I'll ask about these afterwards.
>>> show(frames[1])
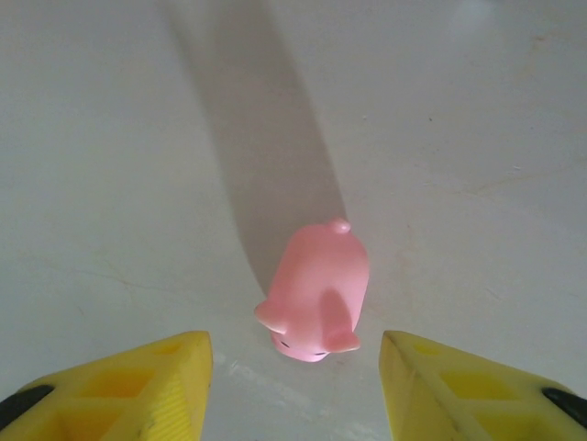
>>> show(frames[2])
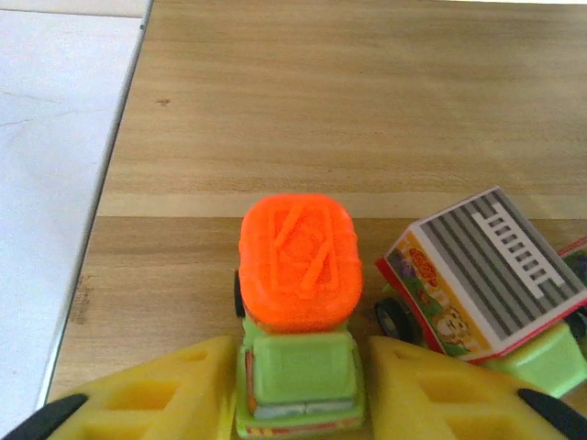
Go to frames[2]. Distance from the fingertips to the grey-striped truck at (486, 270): 0.049 meters.
